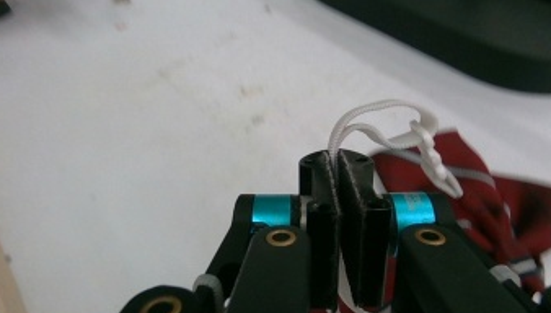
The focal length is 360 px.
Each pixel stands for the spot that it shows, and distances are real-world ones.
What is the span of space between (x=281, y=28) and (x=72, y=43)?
0.630ft

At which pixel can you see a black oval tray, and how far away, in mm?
[480,22], 297 mm

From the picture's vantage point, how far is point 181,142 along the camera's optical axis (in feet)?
0.80

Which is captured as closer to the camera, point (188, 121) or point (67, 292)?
point (67, 292)

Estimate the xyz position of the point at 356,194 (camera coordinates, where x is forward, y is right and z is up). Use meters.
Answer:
(0.085, 0.020, -0.009)

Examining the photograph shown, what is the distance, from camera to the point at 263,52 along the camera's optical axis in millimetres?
299

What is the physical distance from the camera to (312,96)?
10.18 inches

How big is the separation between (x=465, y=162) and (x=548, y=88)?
0.10 m

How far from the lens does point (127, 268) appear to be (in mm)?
190

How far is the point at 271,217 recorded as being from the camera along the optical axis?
0.09 meters

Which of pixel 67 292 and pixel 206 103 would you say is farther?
pixel 206 103

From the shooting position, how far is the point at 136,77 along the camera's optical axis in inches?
11.61

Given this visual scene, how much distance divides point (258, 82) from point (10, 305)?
20.1 cm

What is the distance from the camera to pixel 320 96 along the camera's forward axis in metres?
0.26

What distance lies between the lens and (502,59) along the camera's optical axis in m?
0.23

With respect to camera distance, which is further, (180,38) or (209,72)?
(180,38)

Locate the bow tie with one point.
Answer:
(512, 206)

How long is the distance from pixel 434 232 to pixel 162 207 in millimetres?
174

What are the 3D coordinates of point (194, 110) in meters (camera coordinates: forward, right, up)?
(0.263, -0.058, 0.034)
